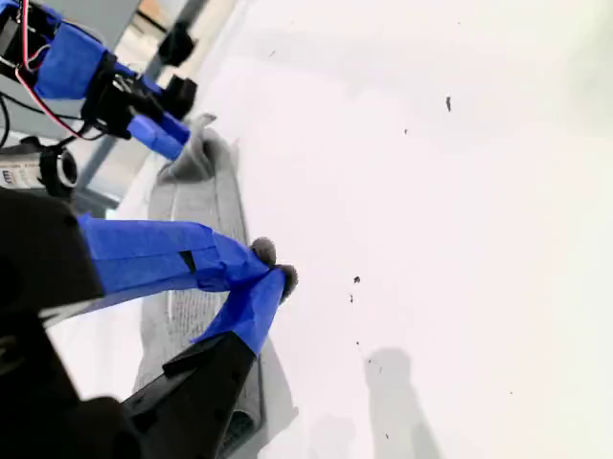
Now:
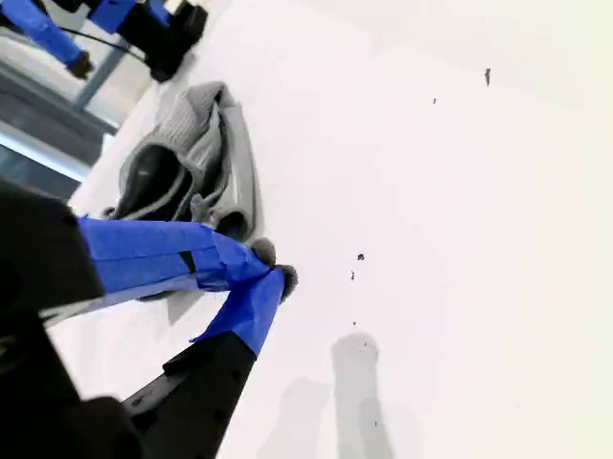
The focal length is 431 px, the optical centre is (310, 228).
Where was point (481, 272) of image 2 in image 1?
[465, 274]
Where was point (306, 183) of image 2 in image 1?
[300, 219]
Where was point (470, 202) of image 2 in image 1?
[448, 213]
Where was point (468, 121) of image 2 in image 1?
[437, 144]
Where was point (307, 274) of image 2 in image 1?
[310, 303]
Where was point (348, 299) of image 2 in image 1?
[350, 320]
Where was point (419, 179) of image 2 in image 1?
[400, 200]
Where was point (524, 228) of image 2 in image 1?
[497, 229]
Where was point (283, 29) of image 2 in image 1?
[266, 87]
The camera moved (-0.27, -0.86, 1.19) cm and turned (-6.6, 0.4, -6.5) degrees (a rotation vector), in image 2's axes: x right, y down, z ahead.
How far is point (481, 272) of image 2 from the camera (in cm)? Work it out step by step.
Same point in image 1: (465, 274)
Lens distortion: small
With the camera's turn undone = (465, 274) rotated by (6.6, -0.4, 6.5) degrees = (457, 241)
Parallax in y = 241 - 272 = -31 px
Pixels from centre = 241 - 228 = 13 px
Depth = (focal length * move down - pixels from centre * move ahead) / parallax = (431 * (-0.86) - 13 * 1.19) / (-31) = (-370.66 - 15.47) / (-31) = -386.13 / (-31) = 12.5 cm
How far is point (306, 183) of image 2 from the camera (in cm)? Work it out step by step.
Same point in image 1: (300, 219)
Lens distortion: small
With the camera's turn undone = (300, 219) rotated by (6.6, -0.4, 6.5) degrees = (301, 168)
Parallax in y = 168 - 183 = -15 px
Pixels from centre = 168 - 228 = -60 px
Depth = (focal length * move down - pixels from centre * move ahead) / parallax = (431 * (-0.86) - (-60) * 1.19) / (-15) = (-370.66 - (-71.4)) / (-15) = -299.26 / (-15) = 20.0 cm
